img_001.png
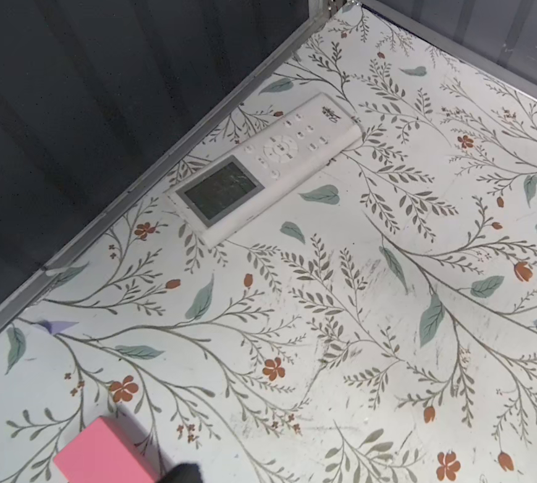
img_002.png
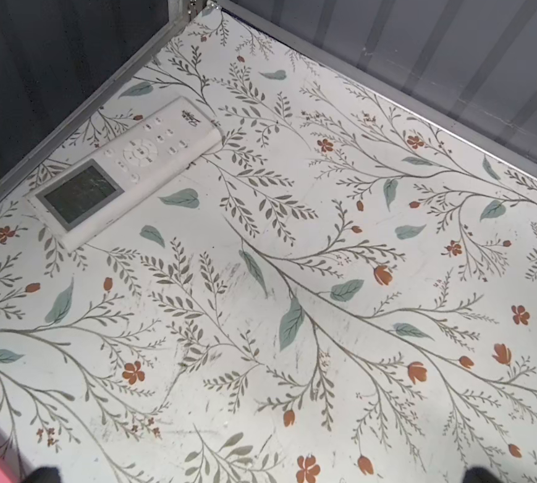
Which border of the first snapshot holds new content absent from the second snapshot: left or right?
left

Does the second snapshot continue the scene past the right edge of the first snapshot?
yes

